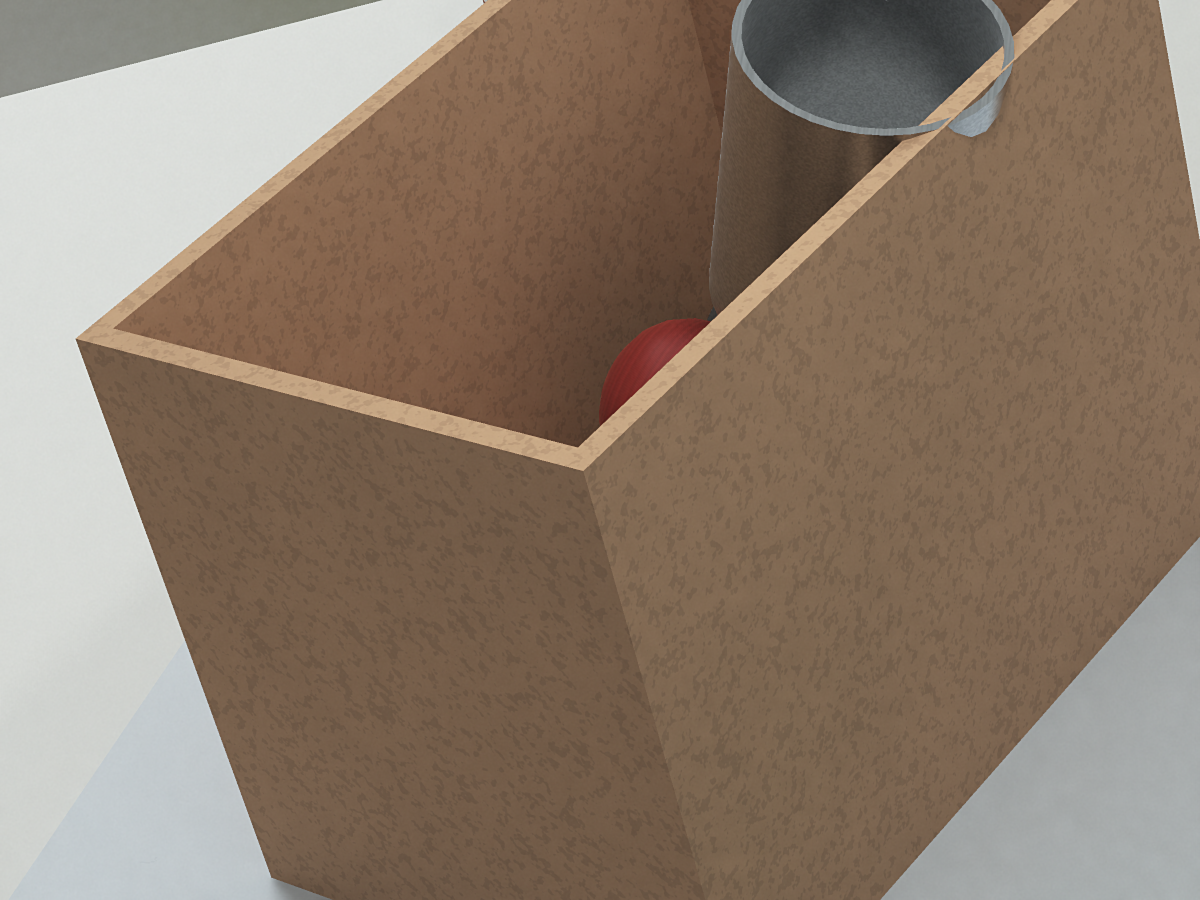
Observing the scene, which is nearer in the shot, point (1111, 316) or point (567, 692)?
point (567, 692)

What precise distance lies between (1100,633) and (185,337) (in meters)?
0.323

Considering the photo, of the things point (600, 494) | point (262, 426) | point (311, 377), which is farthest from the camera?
point (311, 377)

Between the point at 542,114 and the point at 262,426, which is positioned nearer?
the point at 262,426

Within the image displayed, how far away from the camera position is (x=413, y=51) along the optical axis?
5.914 ft

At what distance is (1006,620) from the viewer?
1.291m

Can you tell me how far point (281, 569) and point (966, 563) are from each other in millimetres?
216

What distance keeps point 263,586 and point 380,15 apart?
646 millimetres

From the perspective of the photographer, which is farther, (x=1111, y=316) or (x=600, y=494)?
(x=1111, y=316)

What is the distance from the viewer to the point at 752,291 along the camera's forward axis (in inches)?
45.54

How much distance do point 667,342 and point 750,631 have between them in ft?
0.579

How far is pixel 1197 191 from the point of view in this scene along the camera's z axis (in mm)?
1561

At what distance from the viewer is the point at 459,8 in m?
1.826

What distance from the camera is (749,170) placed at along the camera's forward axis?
4.069ft

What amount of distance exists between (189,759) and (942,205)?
1.189 ft

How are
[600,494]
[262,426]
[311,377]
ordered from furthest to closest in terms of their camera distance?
[311,377], [262,426], [600,494]

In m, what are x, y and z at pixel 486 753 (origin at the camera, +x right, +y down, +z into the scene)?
(-0.034, 0.092, 1.217)

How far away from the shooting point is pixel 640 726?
1.157 meters

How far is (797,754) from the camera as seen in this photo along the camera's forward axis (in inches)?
47.74

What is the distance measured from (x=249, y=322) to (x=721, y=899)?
0.783 feet

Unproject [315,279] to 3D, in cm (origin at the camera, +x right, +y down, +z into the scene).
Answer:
(-9.1, -5.5, 128.9)

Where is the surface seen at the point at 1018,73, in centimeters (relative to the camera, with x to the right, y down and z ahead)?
(12.8, -11.5, 123.3)

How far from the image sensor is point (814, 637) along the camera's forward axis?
1.207 m
